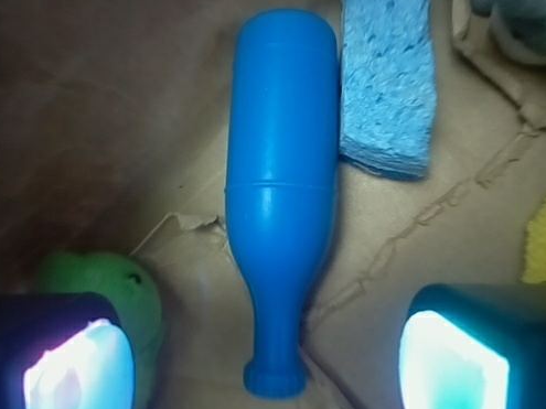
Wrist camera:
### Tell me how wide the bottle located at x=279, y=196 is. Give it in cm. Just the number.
3.2

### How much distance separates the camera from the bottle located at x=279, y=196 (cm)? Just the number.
10.0

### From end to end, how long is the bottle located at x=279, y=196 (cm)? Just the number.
11.0

